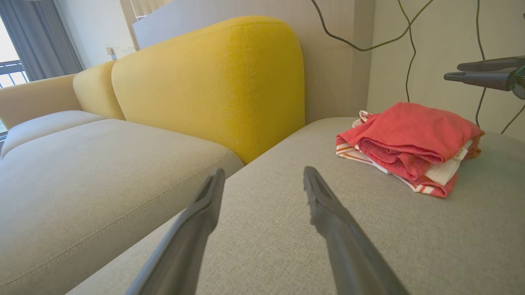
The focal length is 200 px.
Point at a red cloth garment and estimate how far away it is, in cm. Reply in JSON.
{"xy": [411, 137], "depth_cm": 28.5}
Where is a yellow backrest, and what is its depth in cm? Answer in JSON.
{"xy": [210, 86], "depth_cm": 61.5}
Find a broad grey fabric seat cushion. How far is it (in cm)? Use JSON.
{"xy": [449, 241], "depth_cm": 19.5}
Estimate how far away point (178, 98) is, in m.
0.754
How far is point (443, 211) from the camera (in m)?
0.230
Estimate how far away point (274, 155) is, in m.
0.435
